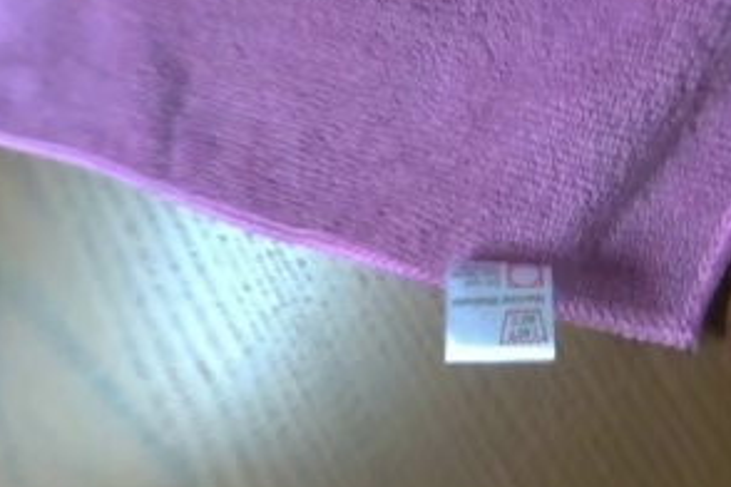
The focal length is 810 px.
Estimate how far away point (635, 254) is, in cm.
17.1
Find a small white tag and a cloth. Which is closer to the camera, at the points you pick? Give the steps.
Small white tag: pixel (498, 291), depth: about 15.8 cm
Cloth: pixel (436, 73), depth: about 18.3 cm
Depths: 15.8 < 18.3
Closer to the camera: small white tag
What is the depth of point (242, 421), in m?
0.23
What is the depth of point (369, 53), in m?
0.19
